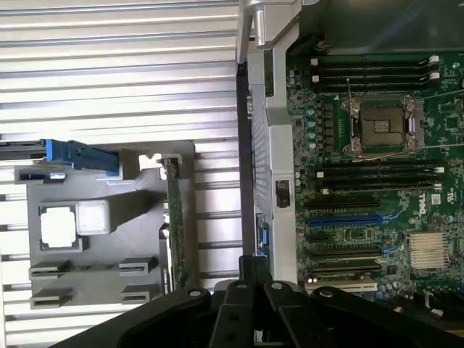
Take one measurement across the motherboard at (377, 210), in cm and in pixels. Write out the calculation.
Actual size: about 30.5 cm
Opposite edges: (374, 55), (380, 299)
Size in the image = sqrt((380 - 374)^2 + (299 - 55)^2) = 244 px
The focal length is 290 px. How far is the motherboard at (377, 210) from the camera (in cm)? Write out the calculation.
Distance from the camera = focal length * actual size / size in the image = 290 * 30.5 / 244 = 36.2 cm
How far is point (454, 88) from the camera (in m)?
0.356
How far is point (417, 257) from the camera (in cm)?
35.2
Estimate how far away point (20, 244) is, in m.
0.373
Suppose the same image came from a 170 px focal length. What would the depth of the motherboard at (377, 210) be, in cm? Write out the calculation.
Distance from the camera = focal length * actual size / size in the image = 170 * 30.5 / 244 = 21.2 cm
